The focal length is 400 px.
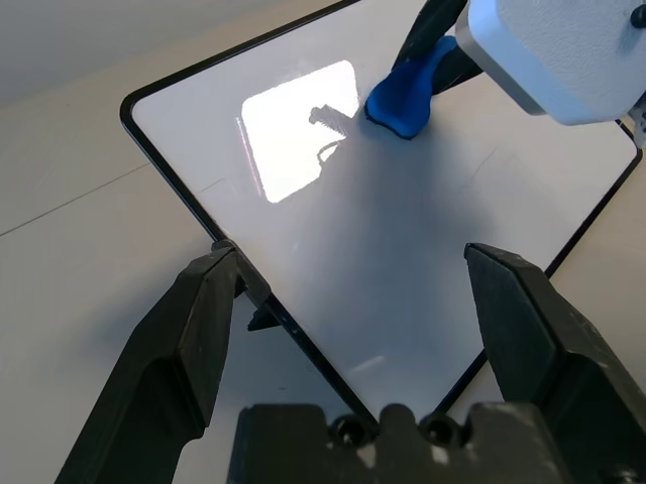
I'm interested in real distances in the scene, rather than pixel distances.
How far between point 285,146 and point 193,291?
12.2 cm

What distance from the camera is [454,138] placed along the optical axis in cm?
23.2

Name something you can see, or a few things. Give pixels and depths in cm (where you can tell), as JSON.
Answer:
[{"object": "eraser", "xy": [403, 101], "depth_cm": 21.9}, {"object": "small side knob", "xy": [259, 316]}]

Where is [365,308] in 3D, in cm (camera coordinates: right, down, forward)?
(2.0, 3.0, 18.7)

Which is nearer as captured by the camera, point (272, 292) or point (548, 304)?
point (548, 304)

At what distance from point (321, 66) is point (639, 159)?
0.231m

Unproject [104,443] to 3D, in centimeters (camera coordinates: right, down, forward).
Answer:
(-3.4, 3.1, 6.2)

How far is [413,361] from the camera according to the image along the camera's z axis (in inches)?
7.35

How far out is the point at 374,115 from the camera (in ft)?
0.706

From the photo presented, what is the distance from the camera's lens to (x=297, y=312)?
177mm

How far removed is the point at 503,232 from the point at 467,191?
31 mm

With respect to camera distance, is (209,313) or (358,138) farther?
(358,138)

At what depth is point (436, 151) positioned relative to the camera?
8.85 inches

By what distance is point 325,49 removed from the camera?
0.735 feet

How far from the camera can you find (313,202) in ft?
0.634

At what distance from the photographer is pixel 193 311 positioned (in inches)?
3.46

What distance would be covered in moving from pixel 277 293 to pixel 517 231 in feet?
0.469

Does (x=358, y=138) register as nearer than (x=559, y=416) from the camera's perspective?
No
